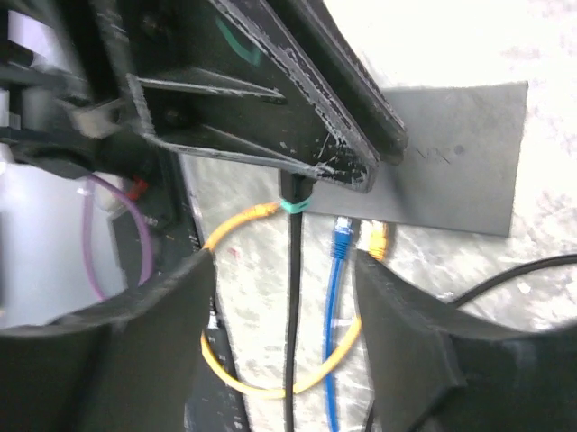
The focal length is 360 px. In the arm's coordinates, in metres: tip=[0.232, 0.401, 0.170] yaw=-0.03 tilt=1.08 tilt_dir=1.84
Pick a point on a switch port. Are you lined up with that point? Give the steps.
Switch port: at (451, 153)
Going straight down, the gripper lands at: (383, 259)
Error right in the picture: about 0.056 m
Error up in the picture: about 0.071 m
Picture right, in the arm's axes = (cos(yaw), sin(yaw)) = (cos(-0.03), sin(-0.03)) = (1.000, -0.030)
Picture up, in the arm's axes = (-sin(yaw), cos(yaw)) = (0.030, 1.000)
Move = error right * picture right + error up * picture up = 0.056 * (1.000, -0.030) + 0.071 * (0.030, 1.000) = (0.058, 0.069) m
New position = tip + move = (0.232, 0.401) + (0.058, 0.069) = (0.290, 0.470) m
Distance to move = sqrt(0.058^2 + 0.069^2) = 0.090 m
Lined up (within 0.02 m)? 0.090 >= 0.02, so no
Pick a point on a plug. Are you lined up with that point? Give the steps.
Plug: at (294, 191)
Going straight down, the gripper lands at: (383, 259)
Error right in the picture: about 0.012 m (measured in the arm's xy plane; from this camera angle, the point appears left of the landing spot)
Error up in the picture: about 0.024 m
Picture right, in the arm's axes = (cos(yaw), sin(yaw)) = (cos(-0.03), sin(-0.03)) = (1.000, -0.030)
Picture up, in the arm's axes = (-sin(yaw), cos(yaw)) = (0.030, 1.000)
Move = error right * picture right + error up * picture up = 0.012 * (1.000, -0.030) + 0.024 * (0.030, 1.000) = (0.013, 0.024) m
New position = tip + move = (0.232, 0.401) + (0.013, 0.024) = (0.245, 0.425) m
Distance to move = sqrt(0.013^2 + 0.024^2) = 0.027 m
Lined up (within 0.02 m)? 0.027 >= 0.02, so no
